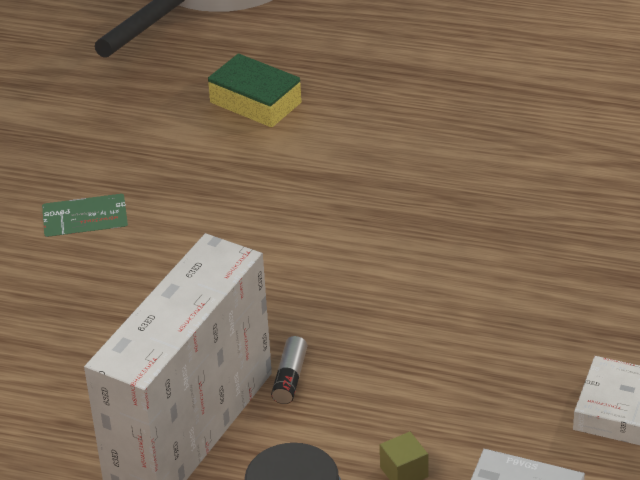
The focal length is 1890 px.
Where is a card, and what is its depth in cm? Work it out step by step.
Location: (84, 215)
Edge pixels: (43, 220), (125, 209)
Apparent size = sqrt((125 - 43)^2 + (220 - 209)^2) = 83 px
Physical size ≈ 8.6 cm
Distance from the camera = focal length * physical size / apparent size = 1890 * 8.6 / 83 = 195.8 cm
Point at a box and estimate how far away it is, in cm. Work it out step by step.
Location: (181, 365)
Edge pixels: (100, 465), (263, 264)
Apparent size = sqrt((263 - 100)^2 + (465 - 264)^2) = 259 px
Physical size ≈ 22.8 cm
Distance from the camera = focal length * physical size / apparent size = 1890 * 22.8 / 259 = 166.4 cm
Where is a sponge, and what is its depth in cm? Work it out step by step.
Location: (254, 90)
Edge pixels: (213, 73), (296, 106)
Apparent size = sqrt((296 - 213)^2 + (106 - 73)^2) = 89 px
Physical size ≈ 9.9 cm
Distance from the camera = focal length * physical size / apparent size = 1890 * 9.9 / 89 = 210.2 cm
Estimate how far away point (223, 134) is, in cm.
205.5
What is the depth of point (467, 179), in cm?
198.1
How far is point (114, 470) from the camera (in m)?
1.645
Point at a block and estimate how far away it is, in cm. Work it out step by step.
Location: (404, 458)
Edge pixels: (380, 455), (427, 455)
Apparent size = 427 - 380 = 47 px
Physical size ≈ 4.2 cm
Distance from the camera = focal length * physical size / apparent size = 1890 * 4.2 / 47 = 168.9 cm
